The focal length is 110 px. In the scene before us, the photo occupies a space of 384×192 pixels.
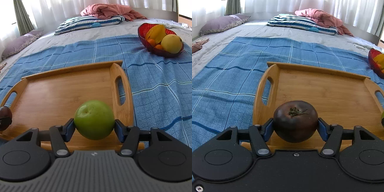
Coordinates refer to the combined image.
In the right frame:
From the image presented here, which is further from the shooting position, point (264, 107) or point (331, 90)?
point (331, 90)

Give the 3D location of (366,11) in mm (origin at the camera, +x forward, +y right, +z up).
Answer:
(960, 1163, 1285)

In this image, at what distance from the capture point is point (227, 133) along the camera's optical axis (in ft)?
0.273

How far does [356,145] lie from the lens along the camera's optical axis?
58mm

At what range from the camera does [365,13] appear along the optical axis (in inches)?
38.99

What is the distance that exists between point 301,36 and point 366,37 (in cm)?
142.6

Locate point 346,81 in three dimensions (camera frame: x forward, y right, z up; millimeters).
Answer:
(314, 186, 46)

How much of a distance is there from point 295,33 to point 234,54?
21.01 inches

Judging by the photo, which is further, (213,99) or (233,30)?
(233,30)

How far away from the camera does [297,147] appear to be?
163 mm

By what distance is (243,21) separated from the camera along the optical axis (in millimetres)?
1079

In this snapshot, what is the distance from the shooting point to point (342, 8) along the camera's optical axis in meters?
1.041

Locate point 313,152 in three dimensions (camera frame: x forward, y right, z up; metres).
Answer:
(0.061, 0.015, -0.035)

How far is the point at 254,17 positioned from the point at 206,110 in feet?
5.204

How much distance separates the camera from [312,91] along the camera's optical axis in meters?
0.268

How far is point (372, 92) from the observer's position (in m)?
0.281

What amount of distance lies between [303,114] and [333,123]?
4.45 inches

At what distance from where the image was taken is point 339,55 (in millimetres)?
481

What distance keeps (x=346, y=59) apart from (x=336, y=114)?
363mm

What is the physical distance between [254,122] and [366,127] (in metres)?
0.238

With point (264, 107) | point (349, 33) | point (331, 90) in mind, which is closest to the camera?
point (264, 107)

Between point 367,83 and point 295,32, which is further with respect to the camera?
point 295,32

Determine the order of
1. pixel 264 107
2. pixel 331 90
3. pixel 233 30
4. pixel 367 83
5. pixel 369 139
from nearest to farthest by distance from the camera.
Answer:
pixel 369 139
pixel 264 107
pixel 331 90
pixel 367 83
pixel 233 30
